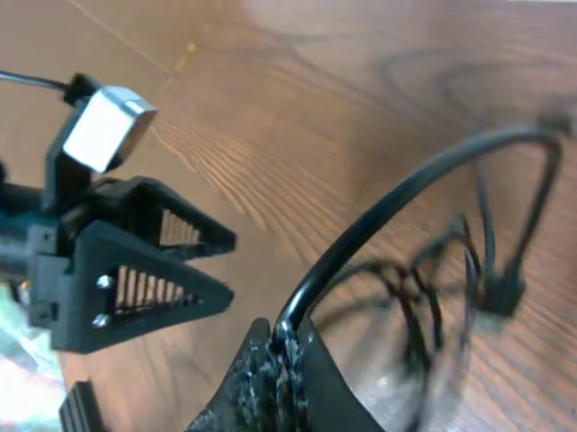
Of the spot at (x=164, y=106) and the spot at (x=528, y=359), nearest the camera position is the spot at (x=528, y=359).
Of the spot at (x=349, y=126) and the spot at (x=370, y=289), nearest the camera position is the spot at (x=370, y=289).
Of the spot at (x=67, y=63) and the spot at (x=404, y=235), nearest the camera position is the spot at (x=404, y=235).
